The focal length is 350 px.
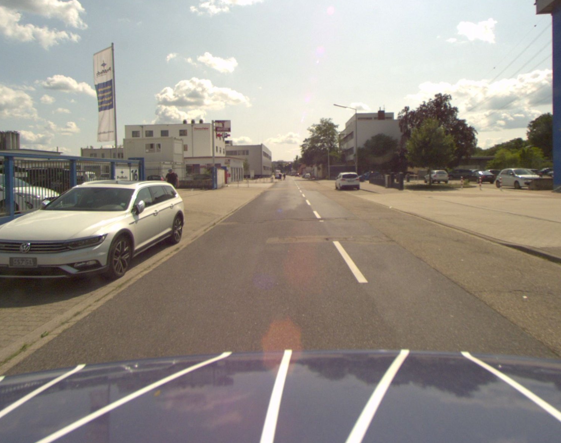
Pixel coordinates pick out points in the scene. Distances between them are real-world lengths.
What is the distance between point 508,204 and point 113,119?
17141 millimetres

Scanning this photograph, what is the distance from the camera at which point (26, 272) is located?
4.77 metres

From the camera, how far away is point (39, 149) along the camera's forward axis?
65.2m

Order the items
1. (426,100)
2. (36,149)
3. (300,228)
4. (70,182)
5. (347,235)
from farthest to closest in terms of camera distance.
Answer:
(36,149) → (426,100) → (70,182) → (300,228) → (347,235)

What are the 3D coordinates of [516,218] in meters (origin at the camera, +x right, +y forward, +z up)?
(7.41, 10.75, 0.13)

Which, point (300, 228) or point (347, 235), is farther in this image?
point (300, 228)

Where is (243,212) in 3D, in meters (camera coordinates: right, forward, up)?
(-1.66, 15.86, 0.48)

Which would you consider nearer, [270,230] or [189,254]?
[189,254]

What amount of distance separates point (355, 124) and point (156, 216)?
6805 cm

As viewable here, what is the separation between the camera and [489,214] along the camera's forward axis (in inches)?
461

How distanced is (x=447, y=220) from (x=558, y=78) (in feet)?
56.0

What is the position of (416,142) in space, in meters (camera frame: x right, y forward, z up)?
(11.03, 27.04, 6.43)

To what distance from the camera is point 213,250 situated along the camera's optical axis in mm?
8006

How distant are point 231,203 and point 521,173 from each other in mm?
20707

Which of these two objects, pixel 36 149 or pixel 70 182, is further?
pixel 36 149

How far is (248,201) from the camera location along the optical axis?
71.8 ft

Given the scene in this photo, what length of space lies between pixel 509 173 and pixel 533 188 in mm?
3679

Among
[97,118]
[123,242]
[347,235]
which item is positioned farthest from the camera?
[97,118]

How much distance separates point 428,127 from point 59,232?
28.6 m

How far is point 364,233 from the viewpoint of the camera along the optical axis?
8.86 metres

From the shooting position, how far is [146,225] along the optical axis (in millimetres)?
6538

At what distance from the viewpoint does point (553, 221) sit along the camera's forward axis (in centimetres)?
964

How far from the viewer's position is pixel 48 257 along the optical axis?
4832 millimetres
